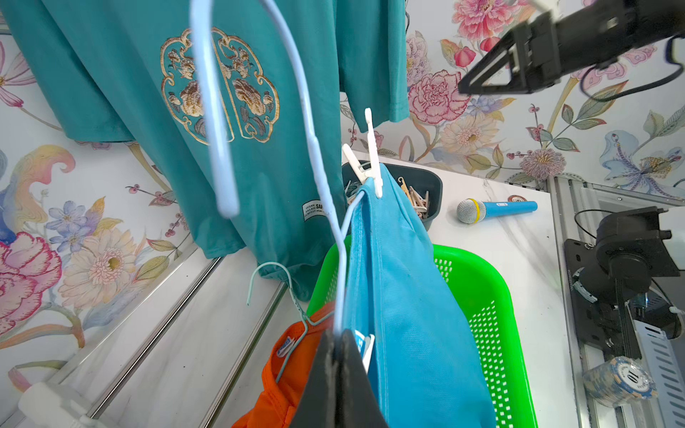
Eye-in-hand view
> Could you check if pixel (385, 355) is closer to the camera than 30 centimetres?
yes
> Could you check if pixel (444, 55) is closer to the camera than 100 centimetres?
yes
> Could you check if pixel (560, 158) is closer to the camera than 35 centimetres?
no
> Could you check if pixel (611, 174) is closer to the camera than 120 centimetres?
yes
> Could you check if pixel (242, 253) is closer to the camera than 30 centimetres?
no
